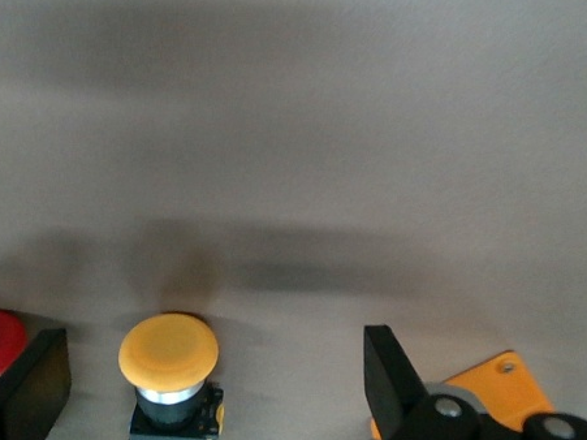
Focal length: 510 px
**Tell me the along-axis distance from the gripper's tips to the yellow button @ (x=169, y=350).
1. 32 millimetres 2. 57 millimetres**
1

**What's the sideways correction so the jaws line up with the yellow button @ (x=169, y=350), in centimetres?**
left 2.0 centimetres

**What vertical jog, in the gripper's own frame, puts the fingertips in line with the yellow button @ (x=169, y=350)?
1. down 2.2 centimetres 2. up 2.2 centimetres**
1

